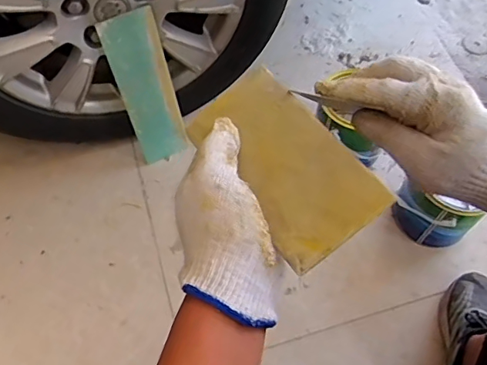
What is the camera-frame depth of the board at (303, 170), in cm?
36.8
